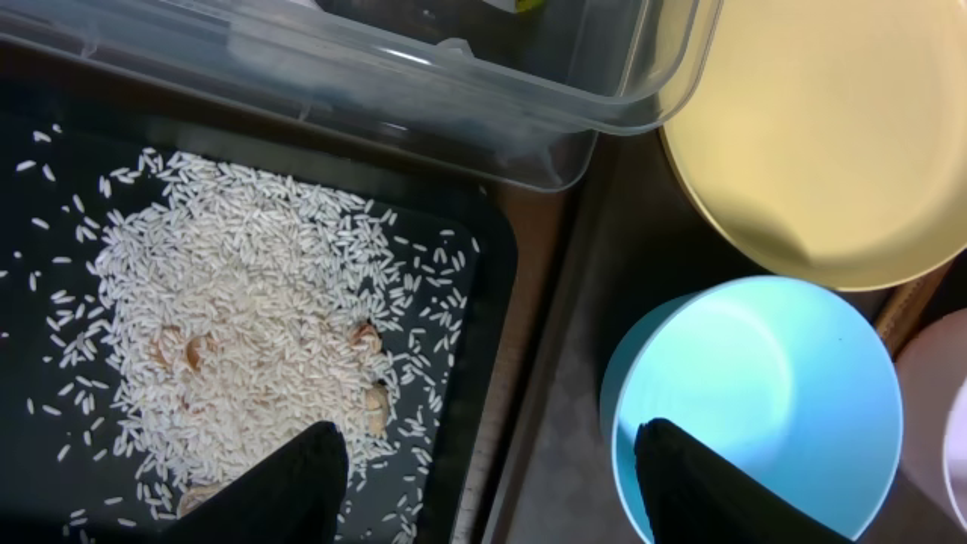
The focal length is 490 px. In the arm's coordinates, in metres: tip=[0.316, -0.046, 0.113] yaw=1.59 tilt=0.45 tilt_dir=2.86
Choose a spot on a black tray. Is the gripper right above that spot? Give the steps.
Black tray: pixel (438, 377)
Going straight down, the gripper lands at: (444, 343)
Error right in the picture: about -0.002 m
Error up in the picture: about -0.014 m
Picture right, in the arm's axes = (cos(yaw), sin(yaw)) = (cos(1.59), sin(1.59)) = (-0.019, 1.000)
Picture up, in the arm's axes = (-sin(yaw), cos(yaw)) = (-1.000, -0.019)
Move = error right * picture right + error up * picture up = -0.002 * (-0.019, 1.000) + (-0.014) * (-1.000, -0.019) = (0.014, -0.002) m
New position = tip + move = (0.316, -0.046) + (0.014, -0.002) = (0.330, -0.048) m
Distance to move = sqrt(0.014^2 + (-0.002)^2) = 0.014 m
Lined up (within 0.02 m)? 0.014 < 0.02, so yes
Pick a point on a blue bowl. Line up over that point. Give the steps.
Blue bowl: pixel (756, 408)
Going straight down, the gripper lands at: (444, 343)
Error right in the picture: about 0.146 m
Error up in the picture: about -0.032 m
Picture right, in the arm's axes = (cos(yaw), sin(yaw)) = (cos(1.59), sin(1.59)) = (-0.019, 1.000)
Picture up, in the arm's axes = (-sin(yaw), cos(yaw)) = (-1.000, -0.019)
Move = error right * picture right + error up * picture up = 0.146 * (-0.019, 1.000) + (-0.032) * (-1.000, -0.019) = (0.029, 0.147) m
New position = tip + move = (0.316, -0.046) + (0.029, 0.147) = (0.345, 0.101) m
Distance to move = sqrt(0.029^2 + 0.147^2) = 0.150 m
Lined up before moving (within 0.02 m)? 0.150 >= 0.02, so no
